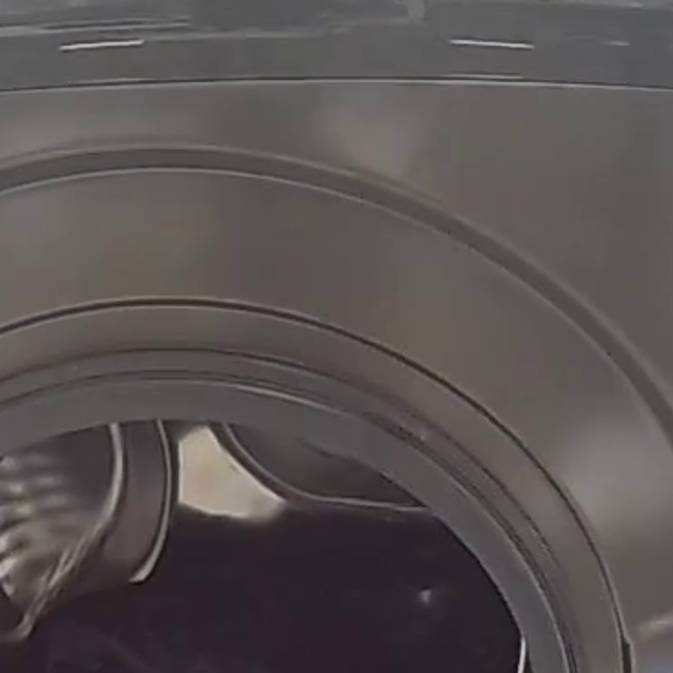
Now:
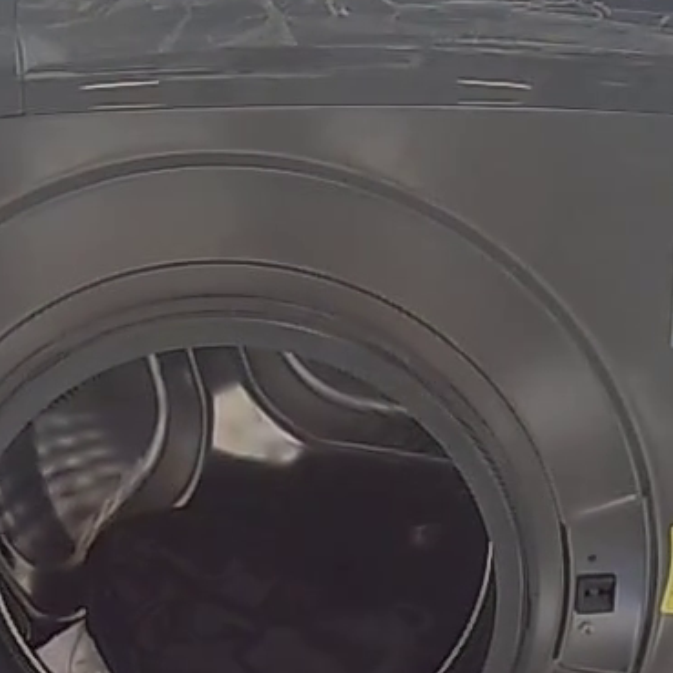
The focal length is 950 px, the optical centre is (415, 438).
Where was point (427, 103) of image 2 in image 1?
[455, 75]
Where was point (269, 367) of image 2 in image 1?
[248, 437]
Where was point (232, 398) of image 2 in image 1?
[201, 442]
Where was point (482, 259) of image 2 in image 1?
[529, 295]
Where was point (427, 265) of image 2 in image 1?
[453, 303]
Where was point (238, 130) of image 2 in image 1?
[185, 114]
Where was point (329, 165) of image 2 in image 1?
[315, 163]
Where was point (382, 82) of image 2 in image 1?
[390, 46]
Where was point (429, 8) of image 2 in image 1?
out of view
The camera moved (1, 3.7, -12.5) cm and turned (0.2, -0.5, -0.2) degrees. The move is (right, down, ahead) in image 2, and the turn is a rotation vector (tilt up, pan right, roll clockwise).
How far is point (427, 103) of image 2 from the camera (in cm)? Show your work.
In image 1: (455, 75)
Lens distortion: too large to triangulate
Depth: about 41.9 cm
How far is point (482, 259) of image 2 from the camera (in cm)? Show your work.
In image 1: (529, 295)
Lens distortion: small
Without the rotation = (529, 295) rotated by (-0.2, 0.5, 0.2) degrees = (538, 299)
Disparity in x = 538 - 482 = 56 px
Pixels from centre = 538 - 415 = 123 px
Depth = (focal length * move right - pixels from centre * move ahead) / disparity = (950 * 1 - 123 * (-12.5)) / 56 = (950 - (-1537.5)) / 56 = 2487.5 / 56 = 44.4 cm
